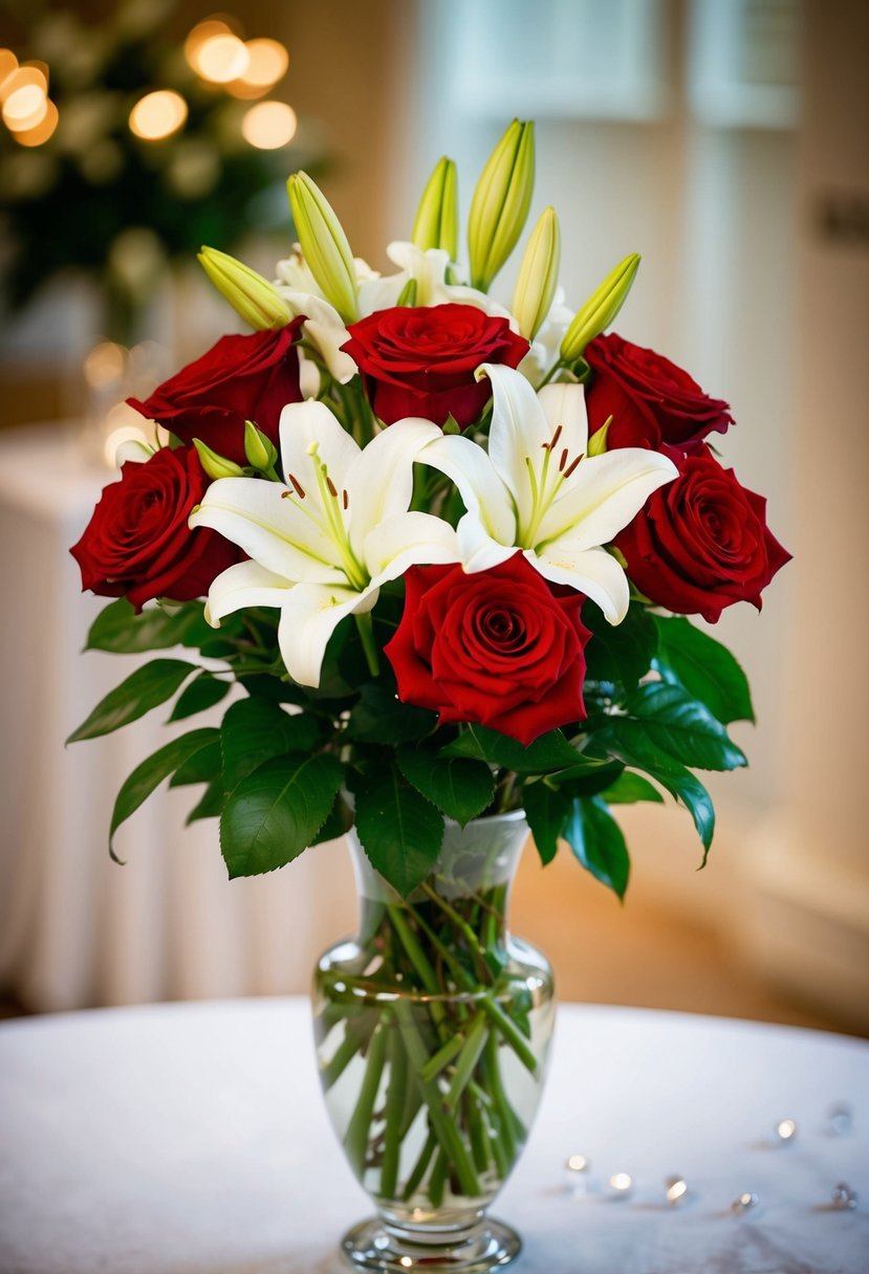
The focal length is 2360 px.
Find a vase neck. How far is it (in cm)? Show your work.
Location: (455, 868)
Edge pixels: (359, 890), (521, 851)
Span in pixels = sqrt((521 - 359)**2 + (890 - 851)**2) = 167 px
Physical span ~ 8.9 cm
Depth = focal length * physical span / span in pixels = 2360 * 8.9 / 167 = 125.8 cm
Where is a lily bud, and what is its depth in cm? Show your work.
Location: (501, 204)
Edge pixels: (478, 287), (522, 124)
Span in pixels = sqrt((522 - 478)**2 + (287 - 124)**2) = 169 px
Physical span ~ 9.1 cm
Depth = focal length * physical span / span in pixels = 2360 * 9.1 / 169 = 127.1 cm
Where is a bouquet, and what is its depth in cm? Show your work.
Location: (429, 638)
Edge pixels: (437, 166), (447, 1262)
Span in pixels = sqrt((447 - 437)**2 + (1262 - 166)**2) = 1096 px
Physical span ~ 55.5 cm
Depth = focal length * physical span / span in pixels = 2360 * 55.5 / 1096 = 119.5 cm
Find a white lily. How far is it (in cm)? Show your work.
Location: (323, 530)
Edge pixels: (216, 624), (412, 420)
Span in pixels = sqrt((412 - 216)**2 + (624 - 420)**2) = 283 px
Physical span ~ 13.8 cm
Depth = focal length * physical span / span in pixels = 2360 * 13.8 / 283 = 115.1 cm
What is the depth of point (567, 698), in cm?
109.0
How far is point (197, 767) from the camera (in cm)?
124.4
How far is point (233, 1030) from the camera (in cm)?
160.3
